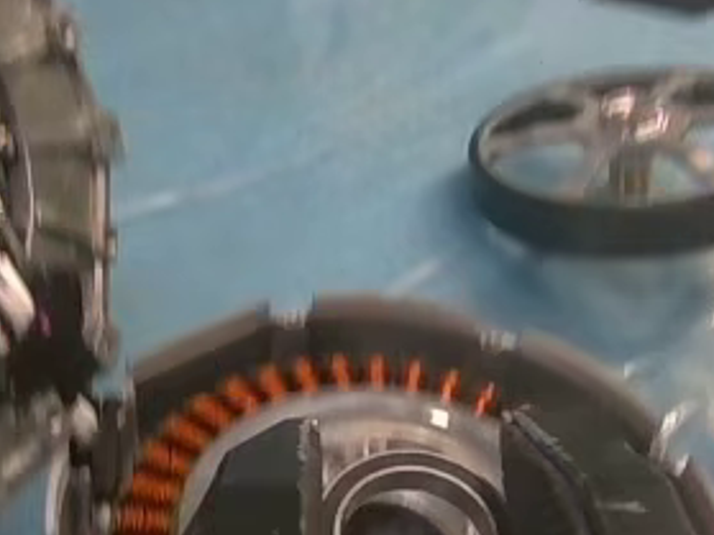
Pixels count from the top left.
Which one is closer to the lens, the spot at pixel [472, 518] or the spot at pixel [364, 78], in this image?
[A] the spot at pixel [472, 518]
[B] the spot at pixel [364, 78]
=> [A]
Which is the more faraway one, the spot at pixel [221, 410] or the spot at pixel [533, 503]?
[A] the spot at pixel [221, 410]
[B] the spot at pixel [533, 503]
=> [A]
How far does the spot at pixel [520, 264] lie from the point of view of this shot?
[A] 5.0 in
[B] 10.1 in
[C] 2.5 in
[D] 20.1 in
=> [B]
Estimate depth: the spot at pixel [142, 380].
[A] 8.9 in
[B] 13.0 in
[C] 6.0 in
[D] 4.1 in
=> [C]
Let me know the depth of the spot at pixel [106, 372].
[A] 5.7 in
[B] 3.6 in
=> [A]
